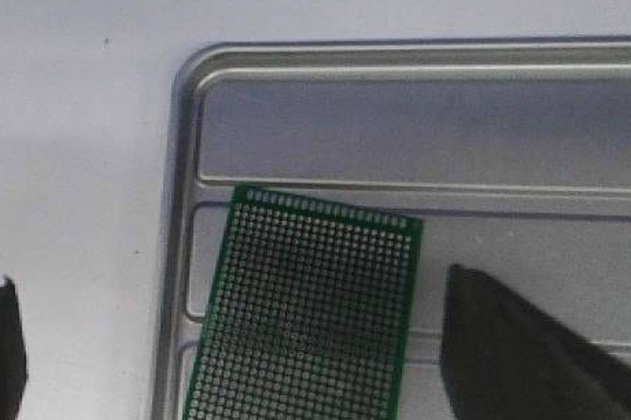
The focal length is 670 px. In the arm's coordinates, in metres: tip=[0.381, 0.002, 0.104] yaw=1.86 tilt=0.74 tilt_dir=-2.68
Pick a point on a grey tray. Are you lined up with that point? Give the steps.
Grey tray: pixel (520, 144)
Spot straight below the gripper: (288, 360)
Offset right in the picture ≈ 0.076 m
Offset up in the picture ≈ 0.063 m
Picture right, in the arm's axes = (cos(yaw), sin(yaw)) = (cos(1.86), sin(1.86)) = (-0.285, 0.958)
Picture up, in the arm's axes = (-sin(yaw), cos(yaw)) = (-0.958, -0.285)
Move = offset right × picture right + offset up × picture up = 0.076 × (-0.285, 0.958) + 0.063 × (-0.958, -0.285) = (-0.082, 0.055) m
Goal = tip + move = (0.381, 0.002) + (-0.082, 0.055) = (0.299, 0.057) m
Length of the move = √((-0.082)² + 0.055²) = 0.099 m
Lined up (within 0.02 m)? 0.099 ≥ 0.02, so no
